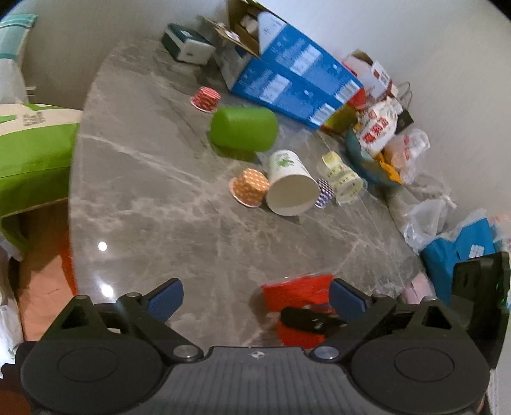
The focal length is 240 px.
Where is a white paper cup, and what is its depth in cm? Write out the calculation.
Position in the image: (292, 185)
Edges: (268, 181), (318, 185)
Apparent span = √((318 - 268)² + (185 - 181)²) = 50 px
True span ≈ 6.4 cm
Depth = focal length · true span / apparent span = 240 · 6.4 / 50 = 30.7 cm
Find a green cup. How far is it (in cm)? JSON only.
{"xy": [244, 131], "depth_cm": 31.0}
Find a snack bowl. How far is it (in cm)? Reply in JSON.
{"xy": [370, 159], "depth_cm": 56.9}
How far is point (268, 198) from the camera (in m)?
0.30
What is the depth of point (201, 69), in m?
0.46
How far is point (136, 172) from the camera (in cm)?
23.1
